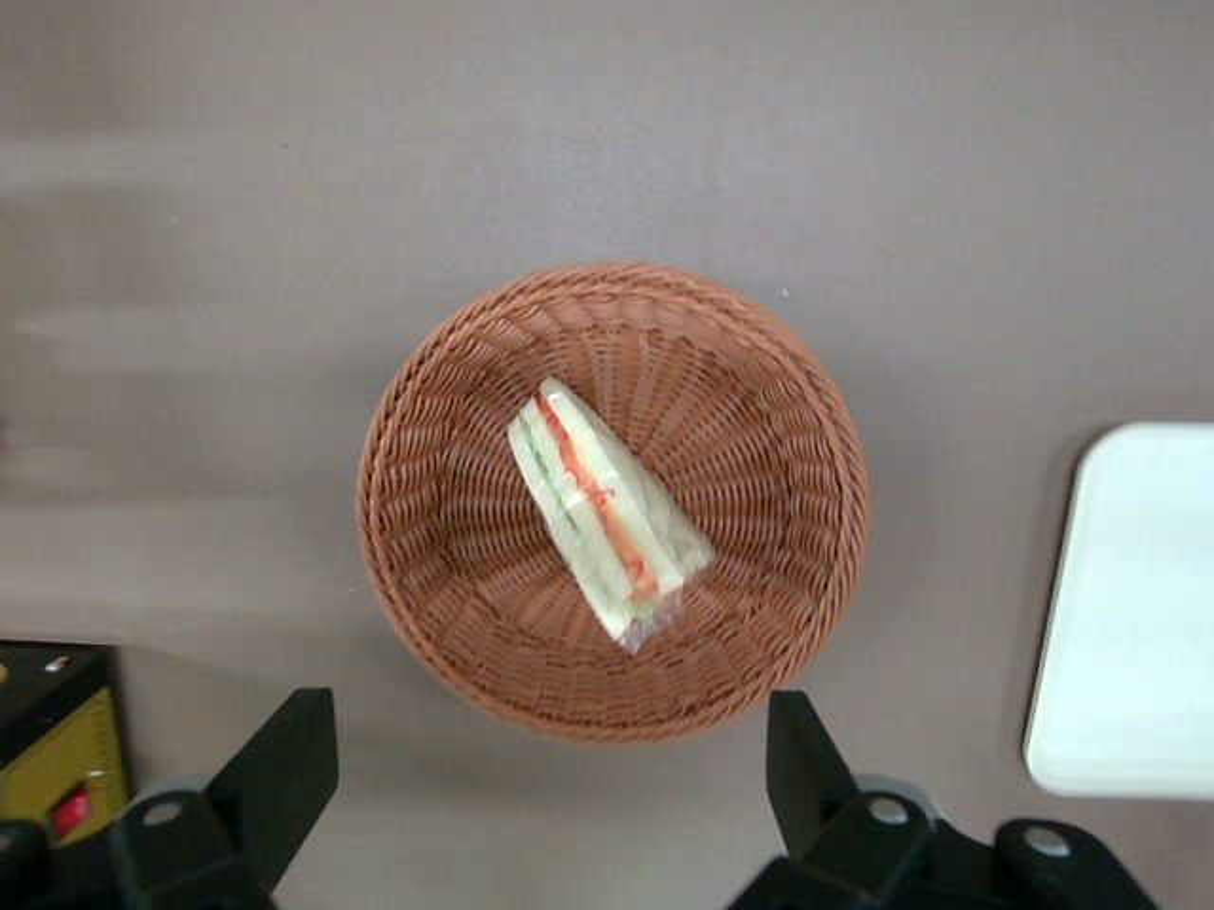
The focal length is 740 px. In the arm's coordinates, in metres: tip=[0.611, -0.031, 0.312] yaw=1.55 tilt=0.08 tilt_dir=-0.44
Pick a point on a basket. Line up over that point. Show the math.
Basket: pixel (706, 387)
Spot straight below the gripper: (600, 461)
Gap right in the image ≈ 0.061 m
Gap up in the image ≈ 0.029 m
Image right, in the arm's axes = (cos(yaw), sin(yaw)) = (cos(1.55), sin(1.55)) = (0.021, 1.000)
Image up, in the arm's axes = (-sin(yaw), cos(yaw)) = (-1.000, 0.021)
Move = gap right * image right + gap up * image up = 0.061 * (0.021, 1.000) + 0.029 * (-1.000, 0.021) = (-0.028, 0.062) m
New position = tip + move = (0.611, -0.031) + (-0.028, 0.062) = (0.583, 0.031) m
Distance to move = sqrt((-0.028)^2 + 0.062^2) = 0.068 m
Already lined up (within 0.02 m)? 0.068 >= 0.02, so no
